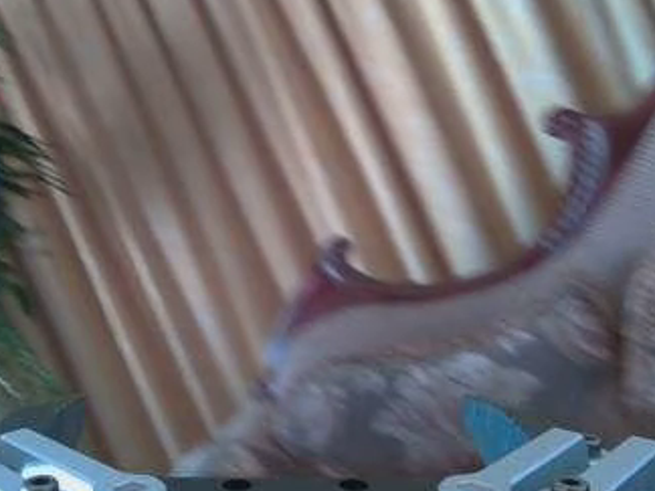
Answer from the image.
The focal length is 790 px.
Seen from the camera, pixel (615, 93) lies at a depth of 2092mm.
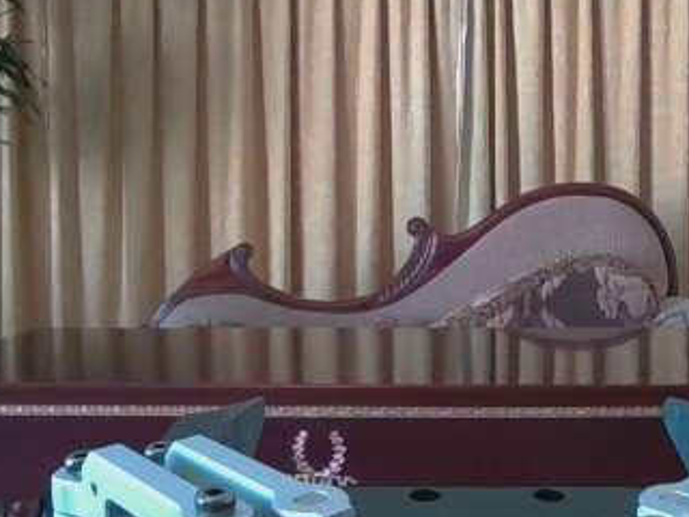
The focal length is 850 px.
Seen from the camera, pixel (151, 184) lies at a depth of 3308mm.
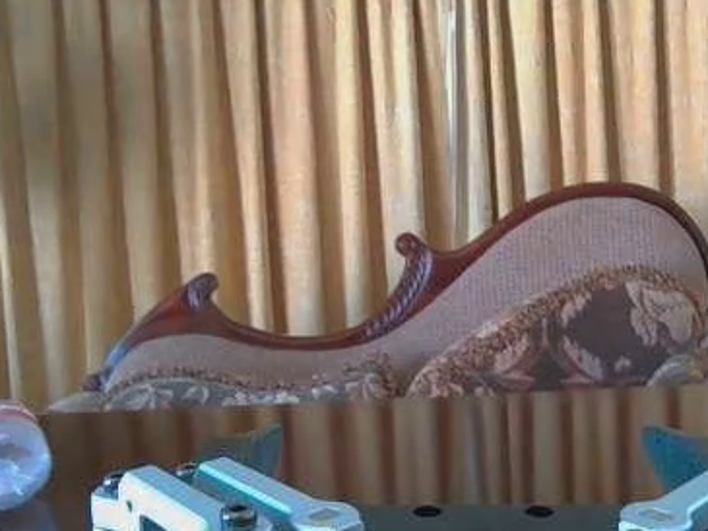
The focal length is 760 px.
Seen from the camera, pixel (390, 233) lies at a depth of 2541mm.
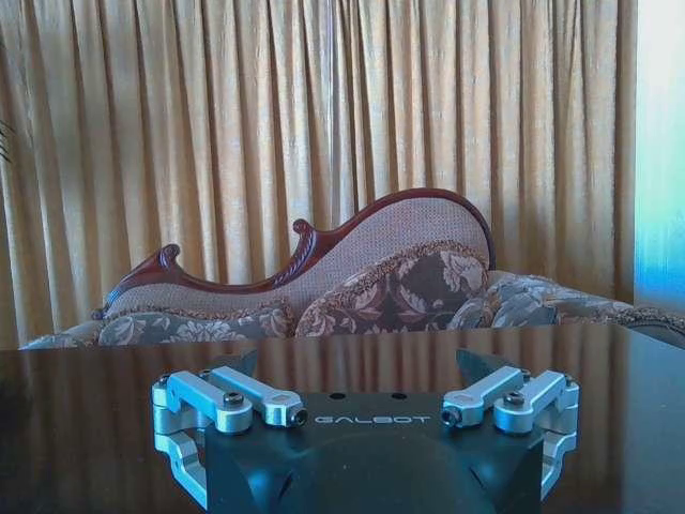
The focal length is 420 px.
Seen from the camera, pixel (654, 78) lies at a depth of 1770mm.
